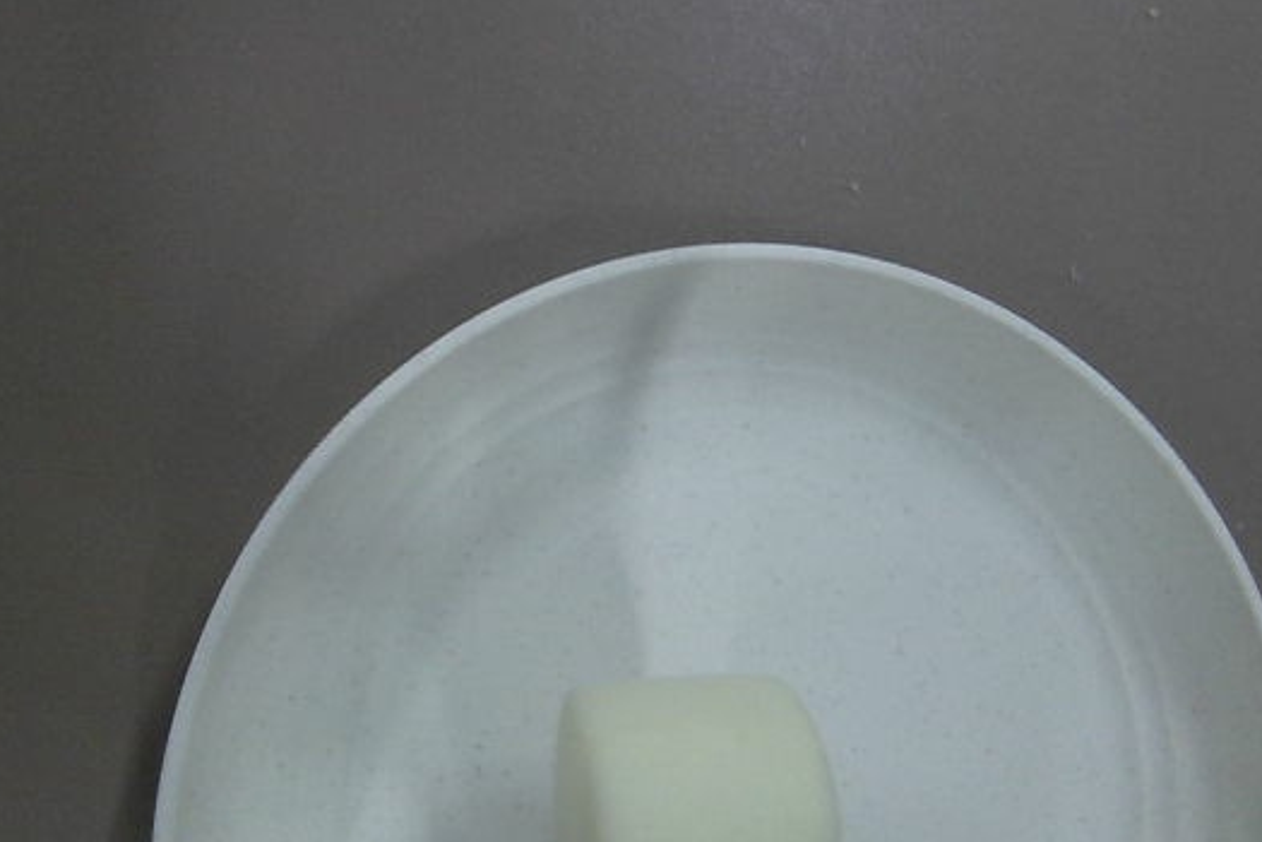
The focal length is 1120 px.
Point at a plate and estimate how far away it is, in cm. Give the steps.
Location: (799, 465)
Opposite edges: (222, 593), (1255, 593)
Apparent span = 1255 - 222 = 1033 px
Real span: about 18.5 cm
Distance from the camera = focal length * real span / apparent span = 1120 * 18.5 / 1033 = 20.1 cm
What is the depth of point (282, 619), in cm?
18.0
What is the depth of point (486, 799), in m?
0.20
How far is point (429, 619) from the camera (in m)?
0.20
